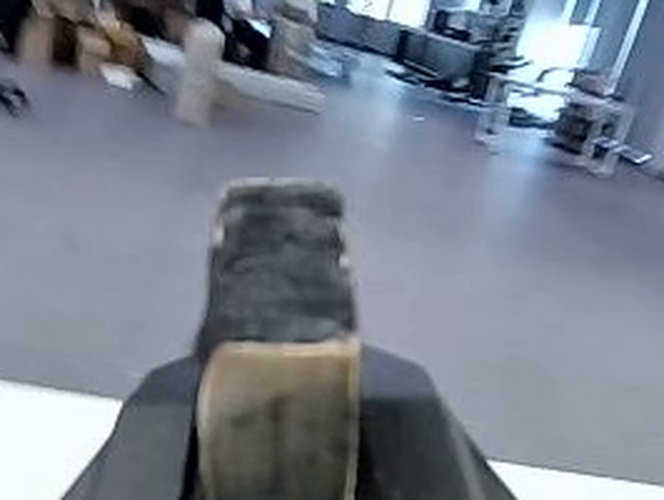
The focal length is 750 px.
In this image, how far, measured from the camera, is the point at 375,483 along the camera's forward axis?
0.06 metres

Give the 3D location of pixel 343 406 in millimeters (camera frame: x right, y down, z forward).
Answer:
(1, 13, 64)

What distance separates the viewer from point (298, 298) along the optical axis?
6.9 centimetres

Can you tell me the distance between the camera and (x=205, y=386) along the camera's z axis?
0.06 meters

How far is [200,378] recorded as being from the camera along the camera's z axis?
67 mm

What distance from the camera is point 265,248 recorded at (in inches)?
3.02

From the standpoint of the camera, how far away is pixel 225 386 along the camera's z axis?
6.3 centimetres

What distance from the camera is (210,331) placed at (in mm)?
66

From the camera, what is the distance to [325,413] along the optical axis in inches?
2.52

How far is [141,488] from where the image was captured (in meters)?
0.06
